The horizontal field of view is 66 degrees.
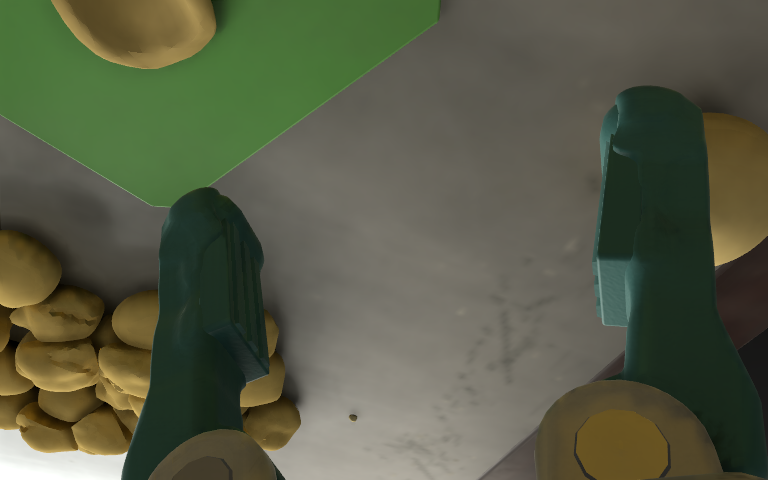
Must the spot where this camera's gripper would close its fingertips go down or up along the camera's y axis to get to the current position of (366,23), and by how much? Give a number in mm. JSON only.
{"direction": "up", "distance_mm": 44}

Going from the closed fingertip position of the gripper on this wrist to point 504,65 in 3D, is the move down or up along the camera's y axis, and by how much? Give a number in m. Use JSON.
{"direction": "up", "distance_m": 0.036}

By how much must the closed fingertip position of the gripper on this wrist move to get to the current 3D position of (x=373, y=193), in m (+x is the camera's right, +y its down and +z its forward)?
(-0.010, -0.003, 0.069)

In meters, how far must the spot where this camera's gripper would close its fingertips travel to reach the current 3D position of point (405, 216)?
0.07

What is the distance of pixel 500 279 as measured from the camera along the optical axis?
0.706ft

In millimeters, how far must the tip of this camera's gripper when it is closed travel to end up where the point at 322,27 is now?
57

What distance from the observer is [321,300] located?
228mm

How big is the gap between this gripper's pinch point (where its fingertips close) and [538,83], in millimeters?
63

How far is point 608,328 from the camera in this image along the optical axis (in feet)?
0.76

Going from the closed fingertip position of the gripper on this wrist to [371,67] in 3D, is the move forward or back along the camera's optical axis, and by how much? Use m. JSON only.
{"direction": "forward", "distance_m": 0.037}

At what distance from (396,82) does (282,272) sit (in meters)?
0.09

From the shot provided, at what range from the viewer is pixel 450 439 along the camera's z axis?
292mm

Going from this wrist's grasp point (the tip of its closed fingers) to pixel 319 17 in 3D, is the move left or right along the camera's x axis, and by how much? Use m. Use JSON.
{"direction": "left", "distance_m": 0.023}

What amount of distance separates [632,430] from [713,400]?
0.01 meters

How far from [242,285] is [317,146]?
0.08m

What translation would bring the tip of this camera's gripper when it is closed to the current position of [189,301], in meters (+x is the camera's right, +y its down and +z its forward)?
(-0.040, 0.023, -0.020)

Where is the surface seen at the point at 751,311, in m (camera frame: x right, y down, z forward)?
(0.136, 0.027, 0.218)

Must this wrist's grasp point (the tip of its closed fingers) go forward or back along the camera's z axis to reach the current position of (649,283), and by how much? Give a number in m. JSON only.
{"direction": "back", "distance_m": 0.044}

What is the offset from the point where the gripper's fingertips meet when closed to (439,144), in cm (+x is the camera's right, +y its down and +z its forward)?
(1.0, -1.7, 5.6)

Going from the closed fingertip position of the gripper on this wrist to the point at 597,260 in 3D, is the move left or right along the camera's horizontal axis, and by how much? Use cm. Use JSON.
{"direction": "right", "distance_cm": 2.4}
